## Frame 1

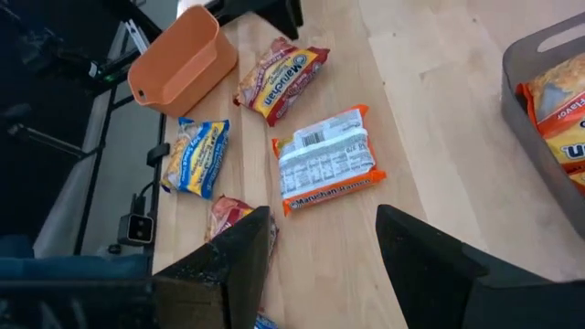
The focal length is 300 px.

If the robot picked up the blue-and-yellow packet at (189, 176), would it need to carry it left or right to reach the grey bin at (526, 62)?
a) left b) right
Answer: b)
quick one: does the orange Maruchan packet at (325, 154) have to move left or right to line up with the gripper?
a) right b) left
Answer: b)
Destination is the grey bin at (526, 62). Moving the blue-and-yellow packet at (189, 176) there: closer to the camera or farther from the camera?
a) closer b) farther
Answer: a)
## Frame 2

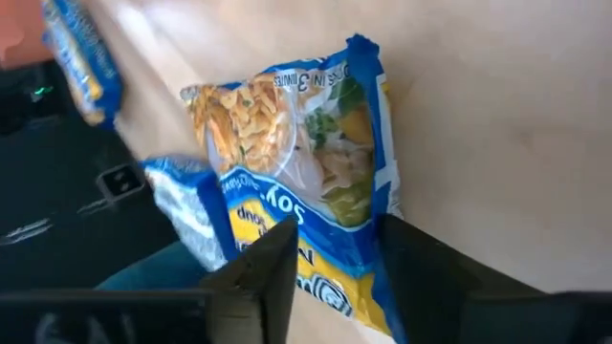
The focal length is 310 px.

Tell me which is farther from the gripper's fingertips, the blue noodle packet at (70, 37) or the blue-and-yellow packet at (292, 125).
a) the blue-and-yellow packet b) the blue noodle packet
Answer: b)
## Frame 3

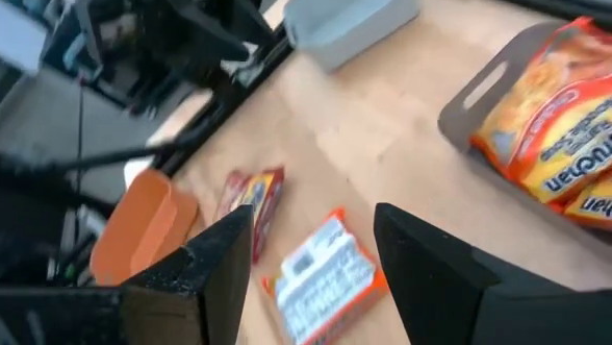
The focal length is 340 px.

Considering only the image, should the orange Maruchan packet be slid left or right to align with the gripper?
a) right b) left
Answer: b)
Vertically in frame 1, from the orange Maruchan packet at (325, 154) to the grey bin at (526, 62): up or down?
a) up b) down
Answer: a)
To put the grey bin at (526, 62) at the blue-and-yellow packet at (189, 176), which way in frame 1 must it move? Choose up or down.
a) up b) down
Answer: b)
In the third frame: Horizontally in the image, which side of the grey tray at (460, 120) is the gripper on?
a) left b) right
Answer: a)
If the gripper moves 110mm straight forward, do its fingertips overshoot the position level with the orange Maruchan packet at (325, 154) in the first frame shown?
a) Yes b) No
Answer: b)
